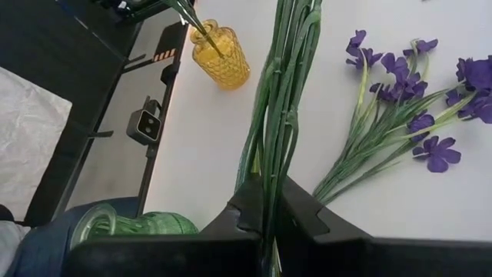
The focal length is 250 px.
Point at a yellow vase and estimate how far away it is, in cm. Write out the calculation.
Location: (226, 68)
Endpoints: (203, 69), (236, 38)
Size in the image = sqrt((236 - 203)^2 + (69 - 38)^2) = 45 px
Physical size: about 6.9 cm
Depth = focal length * physical size / size in the image = 250 * 6.9 / 45 = 38.3 cm
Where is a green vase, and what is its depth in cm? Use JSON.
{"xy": [101, 223], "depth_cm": 21.6}
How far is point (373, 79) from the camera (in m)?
0.32
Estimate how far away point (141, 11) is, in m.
0.73
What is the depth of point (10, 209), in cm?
156.7
